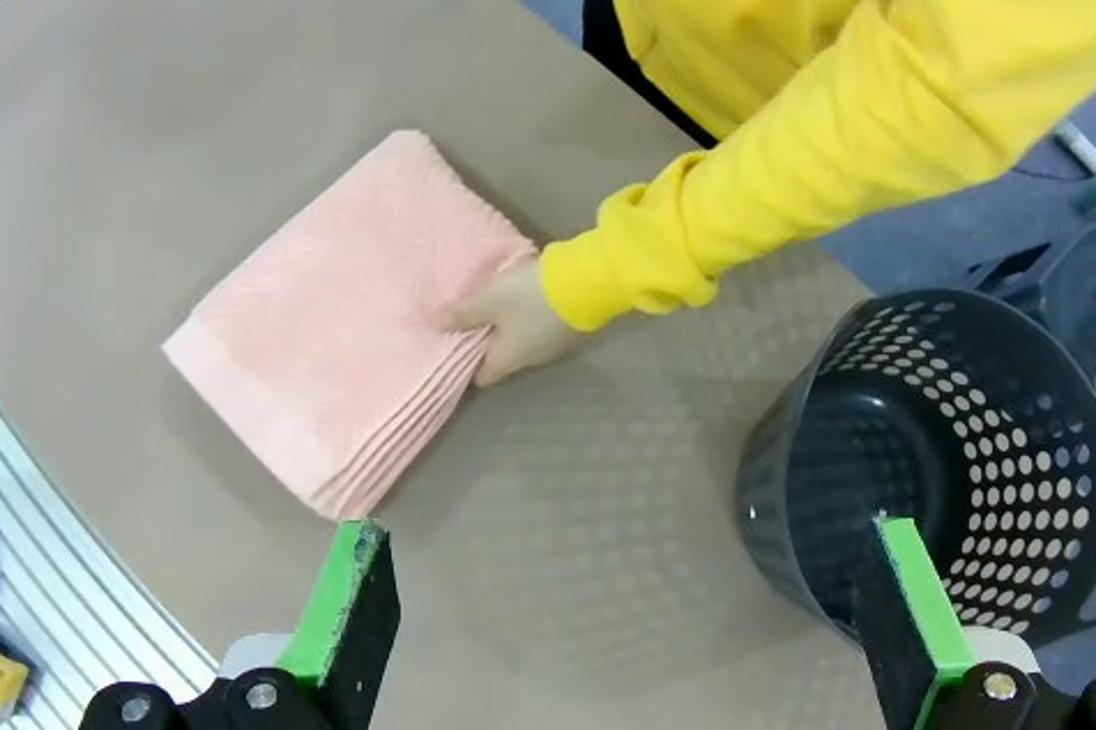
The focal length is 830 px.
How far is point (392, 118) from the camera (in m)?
0.70
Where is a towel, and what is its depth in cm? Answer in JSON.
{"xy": [321, 353], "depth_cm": 59.2}
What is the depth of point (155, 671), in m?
0.70
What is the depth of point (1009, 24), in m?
0.38
